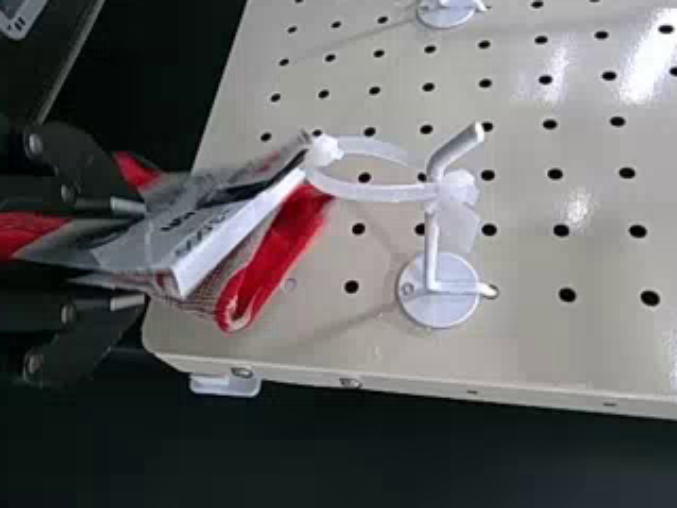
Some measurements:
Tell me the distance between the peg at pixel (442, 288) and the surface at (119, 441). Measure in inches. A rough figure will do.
It comes to 8 inches.

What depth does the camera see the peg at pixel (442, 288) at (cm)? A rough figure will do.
Maybe 19 centimetres.

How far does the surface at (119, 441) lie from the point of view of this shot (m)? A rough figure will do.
It's about 0.26 metres away.

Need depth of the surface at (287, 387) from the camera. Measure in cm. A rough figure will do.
I'd say 25 centimetres.

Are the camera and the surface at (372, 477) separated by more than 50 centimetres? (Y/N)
N

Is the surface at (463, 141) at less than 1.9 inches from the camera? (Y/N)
N

